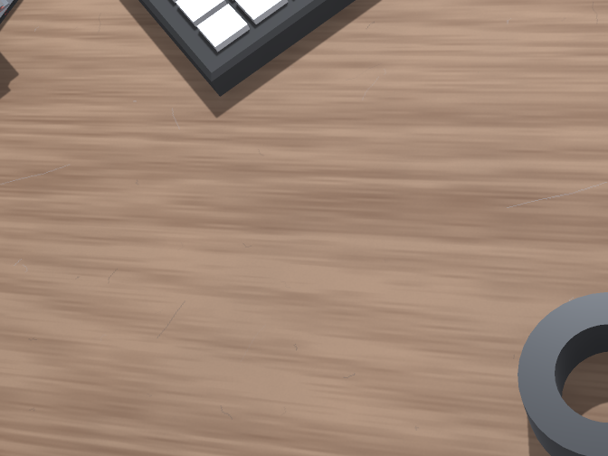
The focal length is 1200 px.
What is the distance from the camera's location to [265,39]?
1.574 ft

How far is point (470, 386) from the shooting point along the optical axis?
39.1 centimetres

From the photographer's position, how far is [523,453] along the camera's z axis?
0.374 meters

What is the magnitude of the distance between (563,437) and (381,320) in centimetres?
8.3

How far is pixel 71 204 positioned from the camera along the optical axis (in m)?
0.482

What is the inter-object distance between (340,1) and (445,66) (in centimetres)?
5.5

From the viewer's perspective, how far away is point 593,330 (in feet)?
1.217

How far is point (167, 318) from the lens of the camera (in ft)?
1.441

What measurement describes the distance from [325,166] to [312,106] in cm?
3.0

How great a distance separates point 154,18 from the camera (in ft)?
1.704

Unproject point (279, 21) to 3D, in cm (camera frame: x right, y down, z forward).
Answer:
(-1.0, -8.3, 48.1)

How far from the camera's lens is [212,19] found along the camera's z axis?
0.489 metres

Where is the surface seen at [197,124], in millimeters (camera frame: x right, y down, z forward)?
(-43, -42, 484)

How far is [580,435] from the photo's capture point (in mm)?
352

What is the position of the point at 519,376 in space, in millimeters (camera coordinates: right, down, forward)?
(65, 45, 367)
